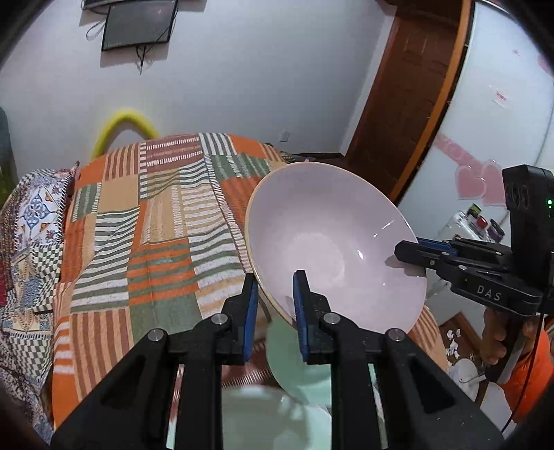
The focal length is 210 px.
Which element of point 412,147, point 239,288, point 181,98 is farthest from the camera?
point 412,147

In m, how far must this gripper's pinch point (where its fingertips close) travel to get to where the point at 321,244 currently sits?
0.07

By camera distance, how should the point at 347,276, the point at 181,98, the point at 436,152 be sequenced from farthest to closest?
the point at 181,98, the point at 436,152, the point at 347,276

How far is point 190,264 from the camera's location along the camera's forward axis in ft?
1.02

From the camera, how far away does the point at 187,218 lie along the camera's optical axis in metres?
0.40

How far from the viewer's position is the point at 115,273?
0.27m

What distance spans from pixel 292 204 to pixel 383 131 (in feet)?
6.93

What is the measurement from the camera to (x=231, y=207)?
42.7 cm

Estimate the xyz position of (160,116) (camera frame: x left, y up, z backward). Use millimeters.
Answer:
(744, 681, -1062)

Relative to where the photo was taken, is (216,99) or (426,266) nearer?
(426,266)

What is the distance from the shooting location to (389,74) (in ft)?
4.94

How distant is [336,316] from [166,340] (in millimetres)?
67

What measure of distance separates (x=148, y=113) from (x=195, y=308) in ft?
4.22

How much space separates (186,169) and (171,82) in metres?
0.90

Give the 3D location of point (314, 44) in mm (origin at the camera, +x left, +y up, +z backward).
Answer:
(-289, 1423, -1216)

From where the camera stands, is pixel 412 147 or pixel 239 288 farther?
pixel 412 147

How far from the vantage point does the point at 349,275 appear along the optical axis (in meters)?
0.18

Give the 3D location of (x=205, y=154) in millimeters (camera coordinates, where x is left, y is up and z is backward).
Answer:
(214, 205, -580)

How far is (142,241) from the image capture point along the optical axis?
0.33 m

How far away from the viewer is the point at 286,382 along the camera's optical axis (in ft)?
0.59

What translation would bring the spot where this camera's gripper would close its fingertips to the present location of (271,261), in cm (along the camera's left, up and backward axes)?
(0.5, 0.8, -2.2)

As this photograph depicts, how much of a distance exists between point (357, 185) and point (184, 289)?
0.879 ft

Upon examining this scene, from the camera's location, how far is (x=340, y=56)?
4.582ft

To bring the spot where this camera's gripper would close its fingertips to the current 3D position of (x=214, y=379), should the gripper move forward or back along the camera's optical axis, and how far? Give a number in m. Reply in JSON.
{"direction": "back", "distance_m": 0.082}

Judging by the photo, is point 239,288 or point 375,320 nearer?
point 375,320

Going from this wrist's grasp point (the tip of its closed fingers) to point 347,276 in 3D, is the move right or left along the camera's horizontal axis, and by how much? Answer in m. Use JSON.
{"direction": "right", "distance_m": 0.064}

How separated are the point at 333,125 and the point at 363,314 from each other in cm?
220.0
